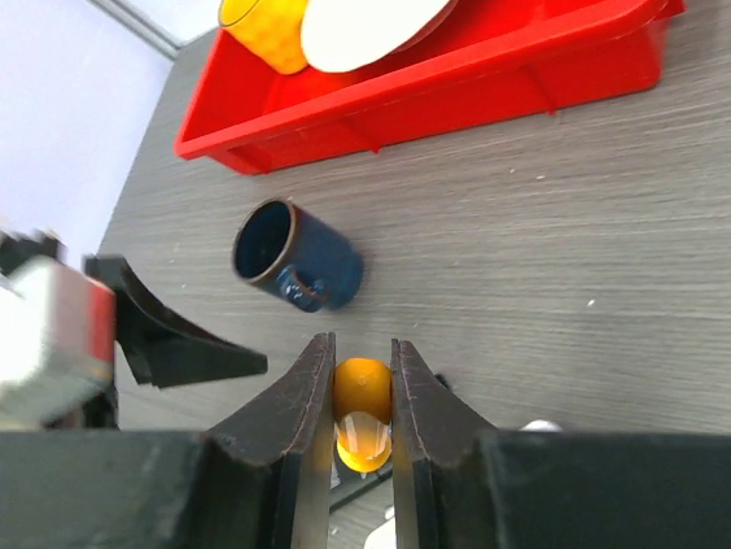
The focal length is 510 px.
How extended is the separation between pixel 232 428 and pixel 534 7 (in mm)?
389

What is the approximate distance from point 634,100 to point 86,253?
774mm

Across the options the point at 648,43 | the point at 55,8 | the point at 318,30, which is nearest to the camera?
the point at 648,43

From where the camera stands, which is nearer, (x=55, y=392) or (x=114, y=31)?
(x=55, y=392)

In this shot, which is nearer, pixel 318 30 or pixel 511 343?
pixel 511 343

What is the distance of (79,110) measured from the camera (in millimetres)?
798

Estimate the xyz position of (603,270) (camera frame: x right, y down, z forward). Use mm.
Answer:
(128, -2, 270)

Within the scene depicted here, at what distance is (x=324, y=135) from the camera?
0.412 metres

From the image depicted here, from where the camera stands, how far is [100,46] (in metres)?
0.819

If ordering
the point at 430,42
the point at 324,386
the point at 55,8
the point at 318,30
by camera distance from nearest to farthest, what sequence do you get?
the point at 324,386 → the point at 430,42 → the point at 318,30 → the point at 55,8

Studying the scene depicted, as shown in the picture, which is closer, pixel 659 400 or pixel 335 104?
pixel 659 400

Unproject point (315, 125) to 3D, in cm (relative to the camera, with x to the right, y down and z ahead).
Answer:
(-3.8, -11.5, 39.5)

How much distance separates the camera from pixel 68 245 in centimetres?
78.7

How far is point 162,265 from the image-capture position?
1.992 feet

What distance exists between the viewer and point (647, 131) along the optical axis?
0.282m

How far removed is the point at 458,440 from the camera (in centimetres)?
7.4

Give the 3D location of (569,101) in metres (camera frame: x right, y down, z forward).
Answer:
(0.126, -0.106, 0.312)

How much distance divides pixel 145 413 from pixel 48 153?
19.00 inches

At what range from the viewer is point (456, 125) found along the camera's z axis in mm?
364

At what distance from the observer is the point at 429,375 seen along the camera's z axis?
0.356 feet

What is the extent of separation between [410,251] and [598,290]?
13.5 centimetres

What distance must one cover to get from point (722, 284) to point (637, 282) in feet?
0.121

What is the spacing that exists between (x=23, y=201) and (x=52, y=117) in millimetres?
136
